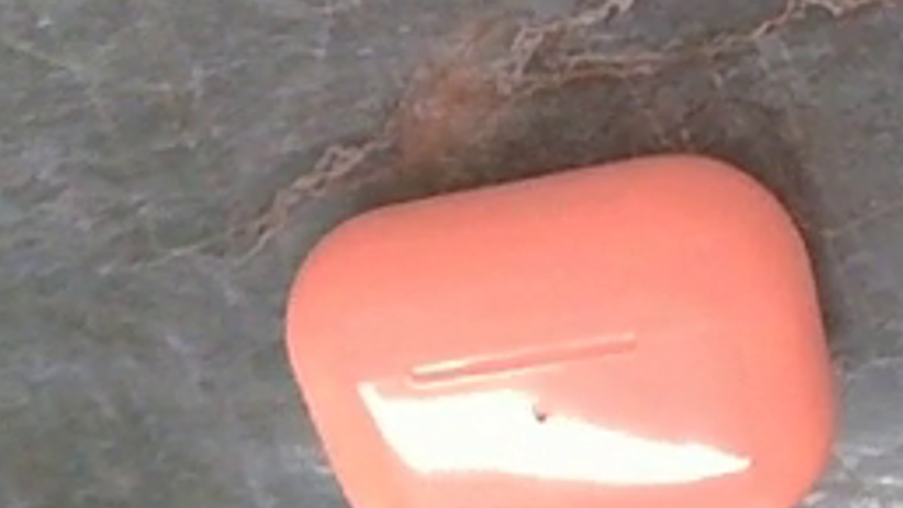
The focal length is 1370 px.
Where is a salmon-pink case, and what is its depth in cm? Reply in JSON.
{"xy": [561, 366], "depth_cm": 14.7}
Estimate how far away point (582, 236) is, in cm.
14.4
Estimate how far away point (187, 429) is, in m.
0.183
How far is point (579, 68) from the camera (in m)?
0.154
